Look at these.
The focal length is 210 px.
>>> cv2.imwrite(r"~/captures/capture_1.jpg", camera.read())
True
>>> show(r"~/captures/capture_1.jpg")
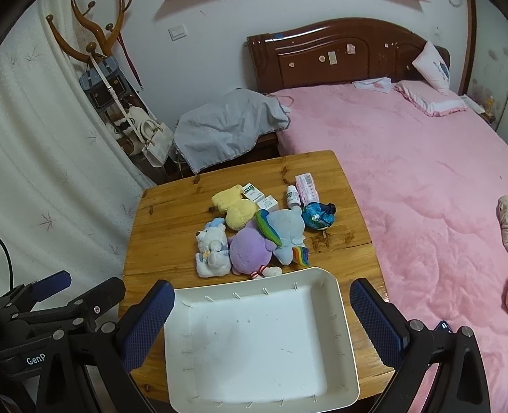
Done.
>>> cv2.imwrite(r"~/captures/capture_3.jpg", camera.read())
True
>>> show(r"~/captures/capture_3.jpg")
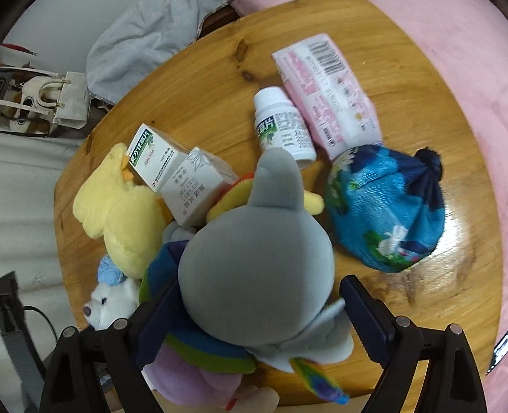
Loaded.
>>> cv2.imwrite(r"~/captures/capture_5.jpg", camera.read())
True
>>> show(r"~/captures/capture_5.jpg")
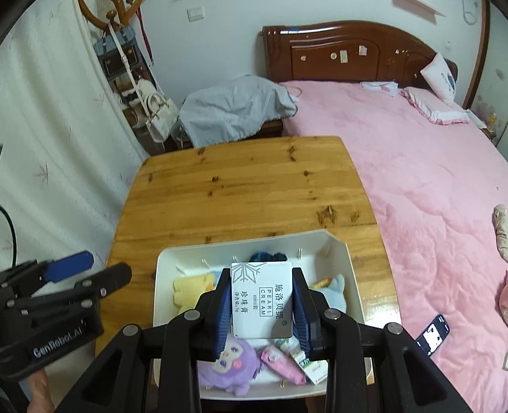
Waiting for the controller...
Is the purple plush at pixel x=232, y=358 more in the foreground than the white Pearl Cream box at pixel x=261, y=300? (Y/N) N
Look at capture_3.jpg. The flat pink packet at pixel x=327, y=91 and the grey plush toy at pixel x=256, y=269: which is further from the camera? the flat pink packet
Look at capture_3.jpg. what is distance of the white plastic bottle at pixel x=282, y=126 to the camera 11.4 cm
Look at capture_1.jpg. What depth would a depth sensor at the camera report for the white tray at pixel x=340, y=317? 28.0 cm
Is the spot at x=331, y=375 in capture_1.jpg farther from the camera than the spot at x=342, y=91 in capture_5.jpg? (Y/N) N
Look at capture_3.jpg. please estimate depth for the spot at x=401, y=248 8.2 cm
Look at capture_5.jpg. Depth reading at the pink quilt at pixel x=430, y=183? 60.3 cm
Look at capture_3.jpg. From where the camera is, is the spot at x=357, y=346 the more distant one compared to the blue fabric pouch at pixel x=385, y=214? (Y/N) Y
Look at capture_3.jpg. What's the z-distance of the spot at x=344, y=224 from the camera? 9.9 cm
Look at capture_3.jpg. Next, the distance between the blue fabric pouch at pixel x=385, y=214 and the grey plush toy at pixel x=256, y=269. 6.5 cm
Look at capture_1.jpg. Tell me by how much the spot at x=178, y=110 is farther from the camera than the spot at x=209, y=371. 87.4 cm
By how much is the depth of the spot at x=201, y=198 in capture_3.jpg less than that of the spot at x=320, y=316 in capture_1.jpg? 22.7 cm
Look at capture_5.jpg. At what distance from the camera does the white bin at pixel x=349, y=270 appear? 28.5 cm
